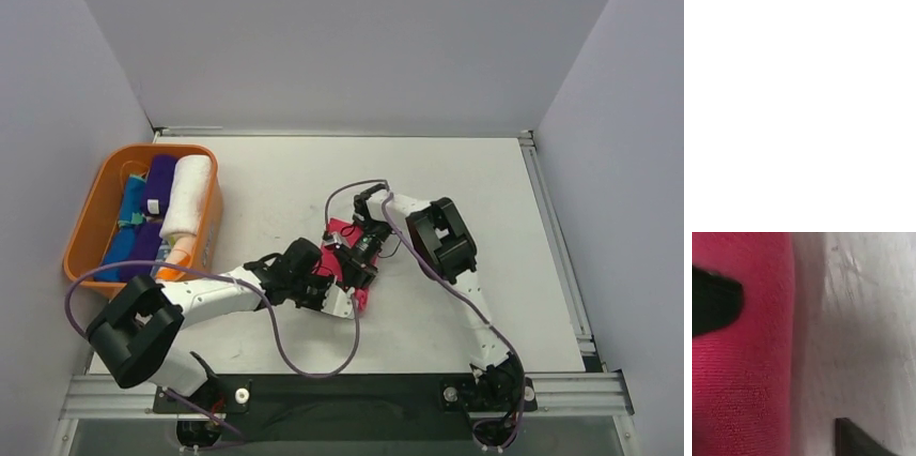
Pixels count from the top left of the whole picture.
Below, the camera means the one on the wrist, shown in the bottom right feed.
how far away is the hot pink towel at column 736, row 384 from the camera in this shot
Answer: Its depth is about 0.137m.
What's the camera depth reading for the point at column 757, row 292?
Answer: It's roughly 0.136m from the lens.
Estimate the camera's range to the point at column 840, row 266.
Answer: 0.163m, roughly.
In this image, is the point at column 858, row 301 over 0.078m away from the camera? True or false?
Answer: True.
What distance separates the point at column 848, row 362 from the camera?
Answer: About 0.167m.
